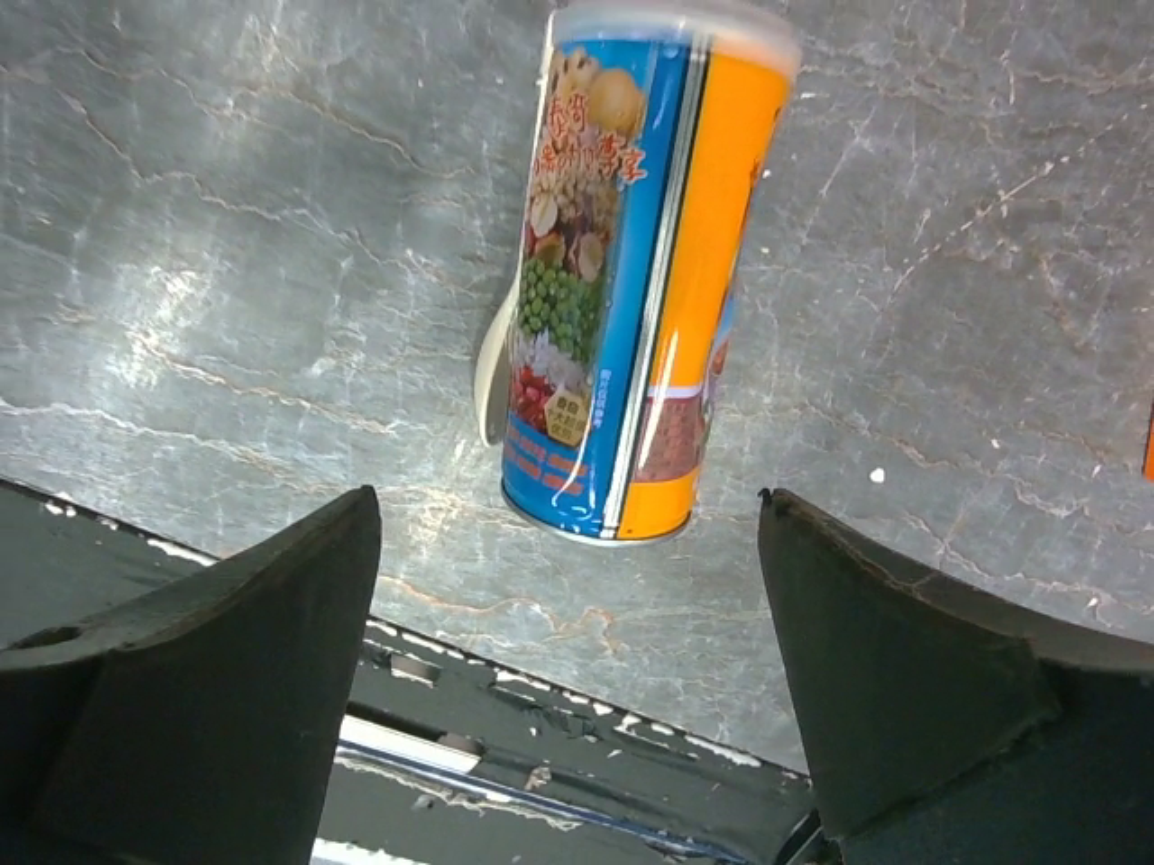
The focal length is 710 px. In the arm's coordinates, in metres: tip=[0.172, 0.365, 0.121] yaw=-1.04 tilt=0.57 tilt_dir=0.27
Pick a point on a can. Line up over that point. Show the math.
Can: pixel (668, 91)
Going straight down, the gripper lands at: (535, 425)
Gap right in the image: about 0.030 m
Gap up in the image: about 0.087 m
Image right, in the arm's axes = (cos(yaw), sin(yaw)) = (cos(-1.04), sin(-1.04)) = (0.506, -0.862)
Image up, in the arm's axes = (-sin(yaw), cos(yaw)) = (0.862, 0.506)
Move = gap right * image right + gap up * image up = 0.030 * (0.506, -0.862) + 0.087 * (0.862, 0.506) = (0.090, 0.018) m
New position = tip + move = (0.172, 0.365) + (0.090, 0.018) = (0.262, 0.383) m
Length of the move = sqrt(0.090^2 + 0.018^2) = 0.092 m
Lined up to begin with (within 0.02 m)? 0.092 >= 0.02, so no
